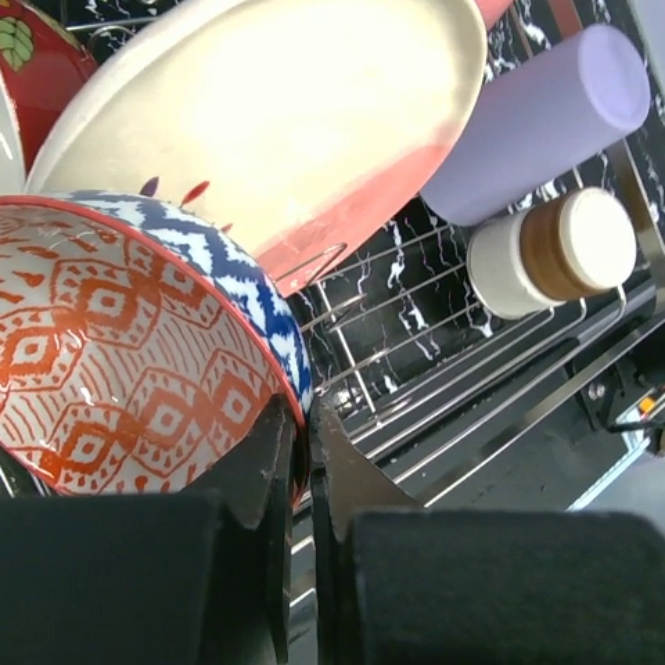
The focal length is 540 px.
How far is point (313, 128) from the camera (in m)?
0.209
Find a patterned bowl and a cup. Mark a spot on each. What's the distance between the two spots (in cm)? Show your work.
Patterned bowl: pixel (118, 342), depth ≈ 18.4 cm
Cup: pixel (564, 250), depth ≈ 32.7 cm
Gap in the image plane ≈ 22.7 cm
Depth gap = 32.7 − 18.4 = 14.3 cm
Total distance = √(gap in the image plane² + depth gap²) = √(22.7² + 14.3²) = 26.8 cm
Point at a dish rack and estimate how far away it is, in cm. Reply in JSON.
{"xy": [385, 414], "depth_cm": 37.9}
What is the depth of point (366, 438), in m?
0.107
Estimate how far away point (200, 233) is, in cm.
12.4
